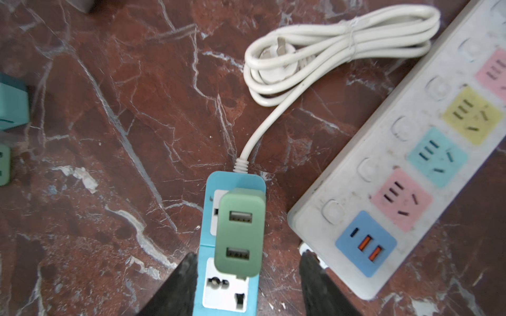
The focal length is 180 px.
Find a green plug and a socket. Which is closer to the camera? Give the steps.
Green plug: at (241, 211), depth ≈ 9.8 cm
Socket: at (401, 199), depth ≈ 13.7 cm
Compare the depths: 9.8 < 13.7
Answer: green plug
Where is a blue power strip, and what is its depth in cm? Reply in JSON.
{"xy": [222, 180], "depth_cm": 14.5}
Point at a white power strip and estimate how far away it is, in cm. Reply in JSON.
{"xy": [364, 214], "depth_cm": 13.7}
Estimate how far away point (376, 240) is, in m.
0.135
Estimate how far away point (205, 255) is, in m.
0.140
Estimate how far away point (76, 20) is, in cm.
20.6
